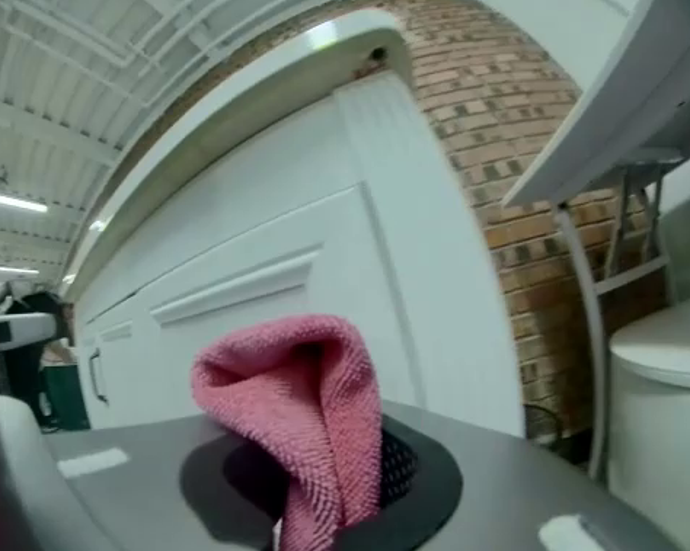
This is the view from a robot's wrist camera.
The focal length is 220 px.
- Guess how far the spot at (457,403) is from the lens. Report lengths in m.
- 0.096 metres
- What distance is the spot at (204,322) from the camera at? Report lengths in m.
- 0.155 metres
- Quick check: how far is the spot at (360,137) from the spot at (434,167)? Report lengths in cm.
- 5.0 centimetres
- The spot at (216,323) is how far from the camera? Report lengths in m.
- 0.151 metres
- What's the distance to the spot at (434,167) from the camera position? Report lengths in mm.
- 110 millimetres
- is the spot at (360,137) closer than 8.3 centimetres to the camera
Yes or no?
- no
